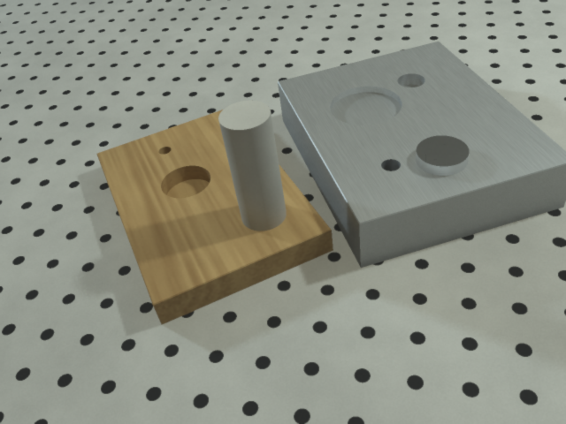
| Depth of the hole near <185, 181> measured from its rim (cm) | 1 cm |
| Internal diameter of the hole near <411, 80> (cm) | 2 cm |
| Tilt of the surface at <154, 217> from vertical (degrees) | 90° |
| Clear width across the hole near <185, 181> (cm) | 3 cm |
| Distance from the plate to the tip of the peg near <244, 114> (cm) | 7 cm |
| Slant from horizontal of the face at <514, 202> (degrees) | 90° |
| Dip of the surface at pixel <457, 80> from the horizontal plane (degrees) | 0° |
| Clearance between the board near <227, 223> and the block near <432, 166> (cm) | 1 cm |
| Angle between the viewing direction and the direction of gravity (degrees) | 47° |
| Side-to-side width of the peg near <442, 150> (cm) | 3 cm |
